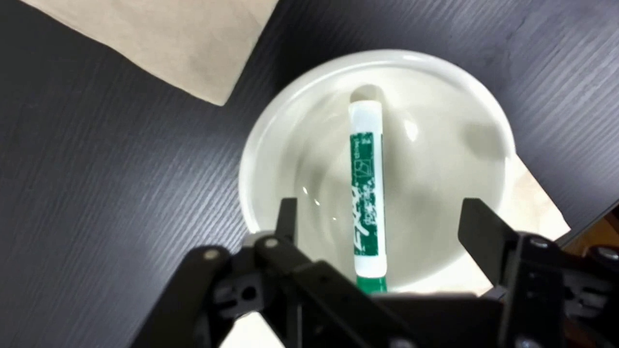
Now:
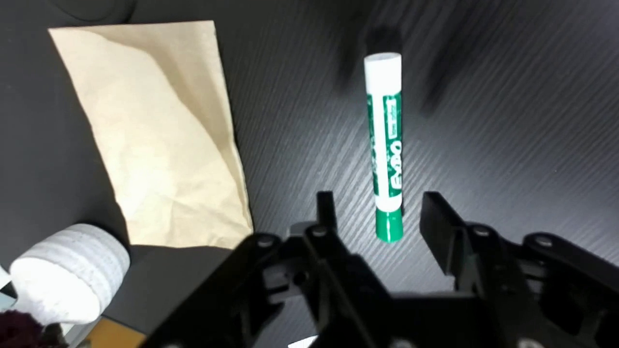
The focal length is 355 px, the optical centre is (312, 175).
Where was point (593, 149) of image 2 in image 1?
[79, 164]
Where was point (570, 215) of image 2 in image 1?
[89, 223]
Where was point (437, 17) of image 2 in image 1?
out of view
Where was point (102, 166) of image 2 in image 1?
out of view
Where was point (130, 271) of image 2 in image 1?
out of view
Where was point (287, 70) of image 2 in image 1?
out of view
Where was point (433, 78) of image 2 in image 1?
out of view
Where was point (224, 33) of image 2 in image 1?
out of view
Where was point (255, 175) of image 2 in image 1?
out of view
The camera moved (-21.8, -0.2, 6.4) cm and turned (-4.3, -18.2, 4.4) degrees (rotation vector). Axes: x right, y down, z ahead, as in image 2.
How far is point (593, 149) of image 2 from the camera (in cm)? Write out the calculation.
Same point in image 1: (79, 164)
Lens distortion: small
Corrected for the turn = (79, 164) rotated by (4.3, 18.2, -4.4) degrees = (215, 152)
Parallax in x = 215 - 593 = -378 px
Pixels from centre = 215 - 312 = -97 px
Depth = (focal length × move right - pixels from centre × move ahead) / parallax = (355 × (-21.8) - (-97) × 6.4) / (-378) = (-7739 - (-620.8)) / (-378) = -7118.2 / (-378) = 18.8 cm
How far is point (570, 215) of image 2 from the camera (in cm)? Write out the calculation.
Same point in image 1: (89, 223)
Lens distortion: small
Corrected for the turn = (89, 223) rotated by (4.3, 18.2, -4.4) degrees = (228, 202)
Parallax in x = 228 - 570 = -342 px
Pixels from centre = 228 - 312 = -84 px
Depth = (focal length × move right - pixels from centre × move ahead) / parallax = (355 × (-21.8) - (-84) × 6.4) / (-342) = (-7739 - (-537.6)) / (-342) = -7201.4 / (-342) = 21.1 cm
